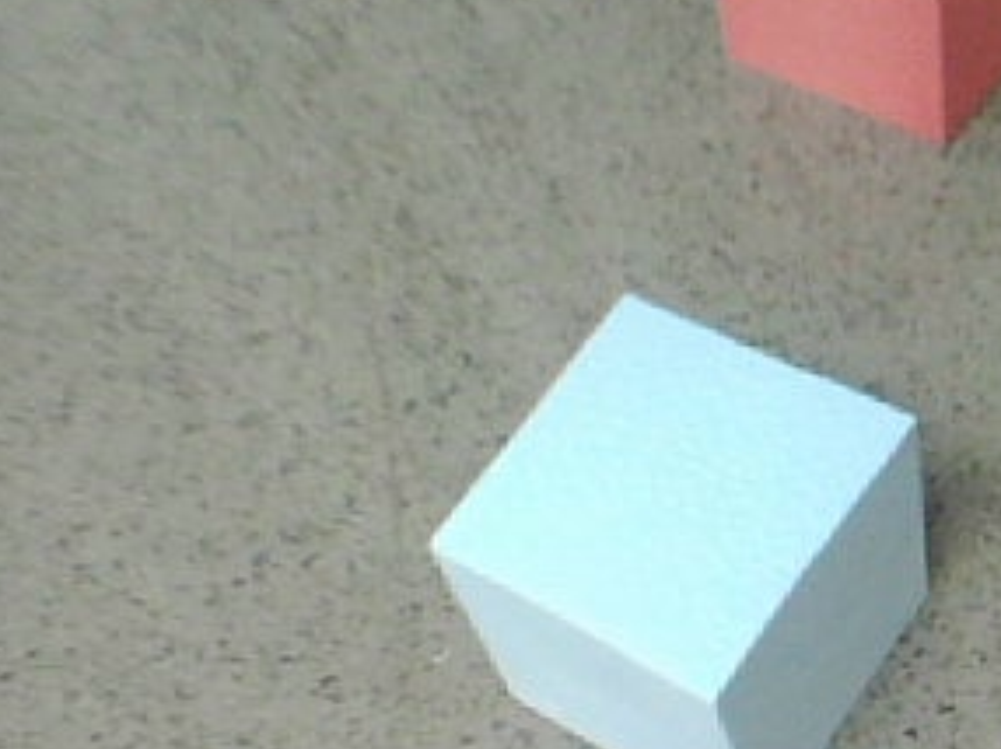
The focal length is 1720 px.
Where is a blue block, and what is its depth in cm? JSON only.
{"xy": [684, 561], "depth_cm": 27.9}
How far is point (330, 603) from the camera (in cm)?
36.2
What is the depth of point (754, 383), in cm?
29.2
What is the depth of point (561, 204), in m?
0.40
